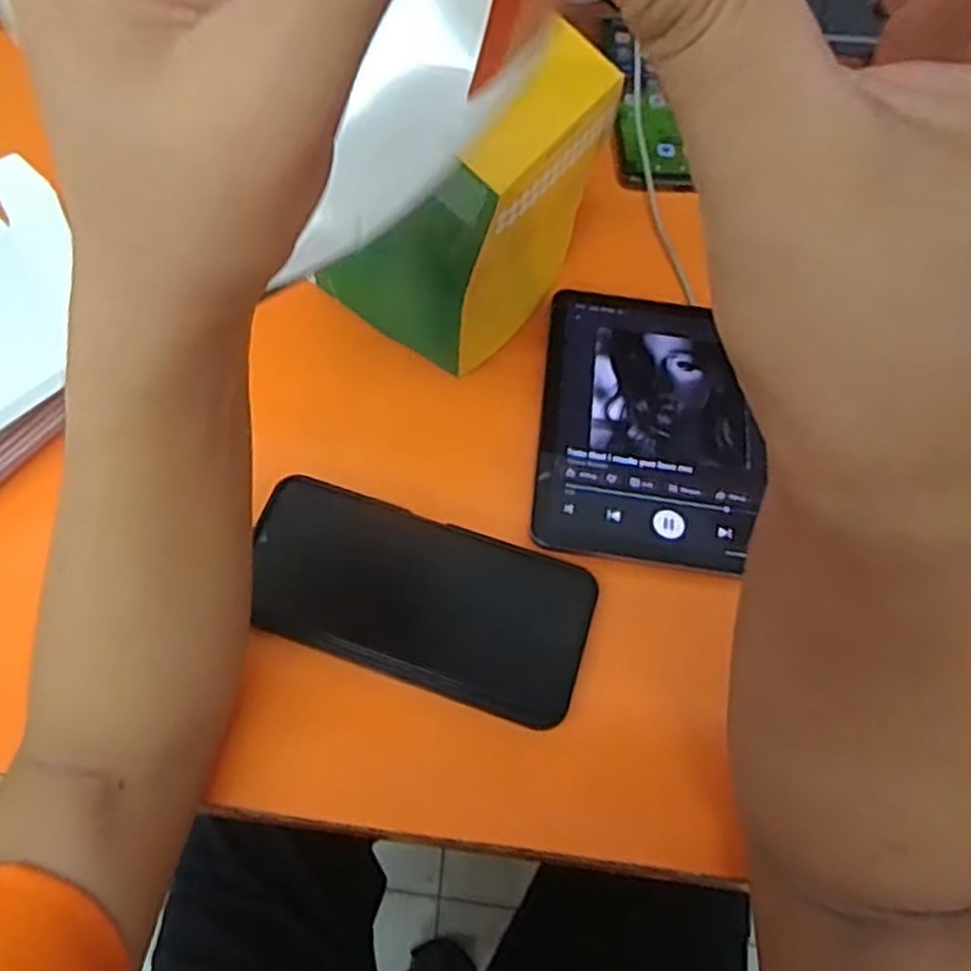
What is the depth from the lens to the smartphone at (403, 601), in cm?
37.3
